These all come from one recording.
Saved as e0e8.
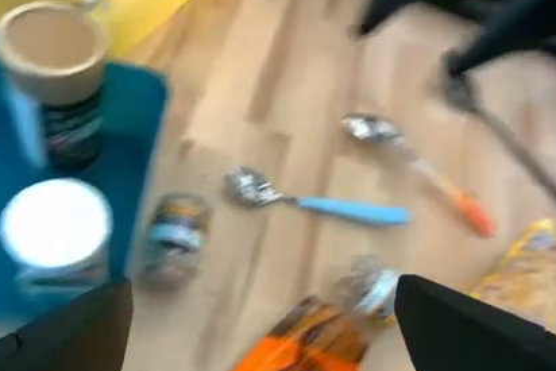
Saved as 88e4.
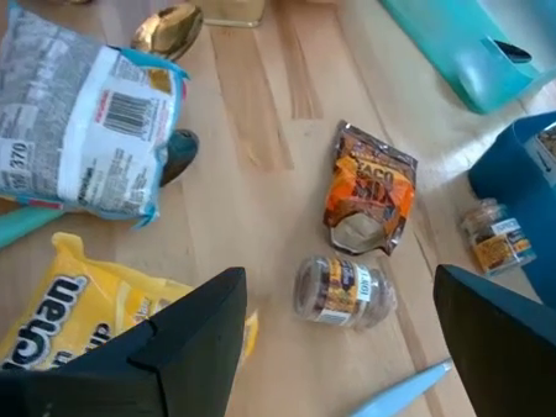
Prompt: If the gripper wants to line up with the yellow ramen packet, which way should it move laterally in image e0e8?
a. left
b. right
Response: b

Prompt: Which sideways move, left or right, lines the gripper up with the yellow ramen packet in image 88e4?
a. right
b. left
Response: b

